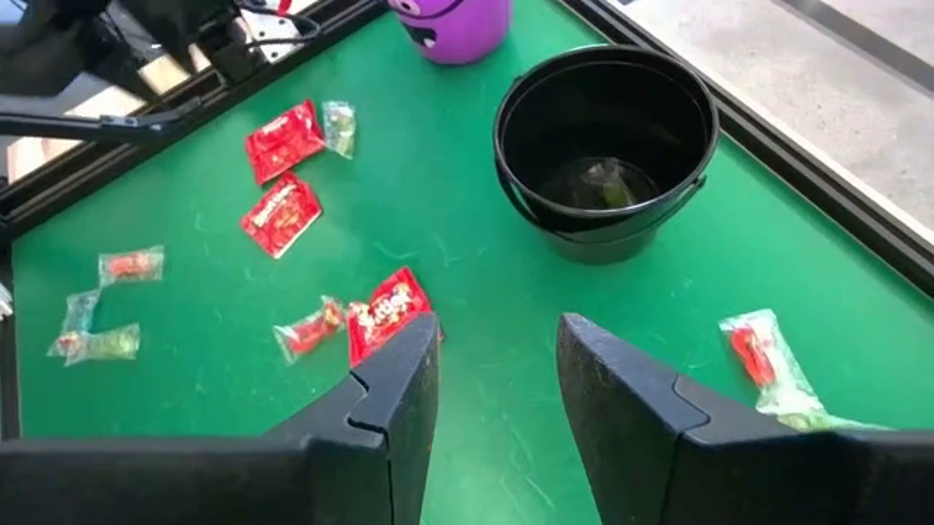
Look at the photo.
Q: Gust hitting the shiny red packet at 286,140 on its centre-facing side: would it move right or left in the photo?
A: left
Q: Which of the candy packet at 299,336 or the shiny red packet at 286,140 survives longer if the picture is cropped downward from its top?
A: the candy packet
Q: If you crop this photo from the bottom edge upward, is the shiny red packet at 286,140 the last of the two to be cut away, compared with the candy packet at 299,336?
A: yes
